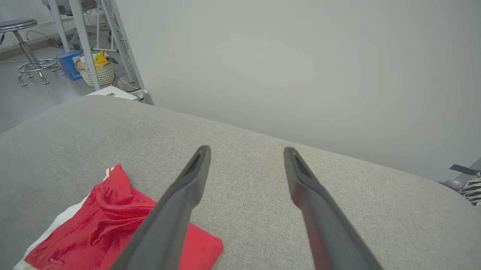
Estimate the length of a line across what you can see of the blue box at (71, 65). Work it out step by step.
Real size ≈ 22.7 cm
Endpoints: (68, 52), (76, 80)
Size in the image = √((76 − 68)² + (80 − 52)²) = 29 px
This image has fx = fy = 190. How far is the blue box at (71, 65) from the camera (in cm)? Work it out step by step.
Distance from the camera = focal length × real size ÷ size in the image = 190 × 22.7 ÷ 29 = 148.7 cm
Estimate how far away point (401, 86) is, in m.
0.422
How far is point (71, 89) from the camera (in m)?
1.460
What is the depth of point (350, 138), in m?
0.554
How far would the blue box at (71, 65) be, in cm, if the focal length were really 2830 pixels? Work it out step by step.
Distance from the camera = focal length × real size ÷ size in the image = 2830 × 22.7 ÷ 29 = 2215.2 cm
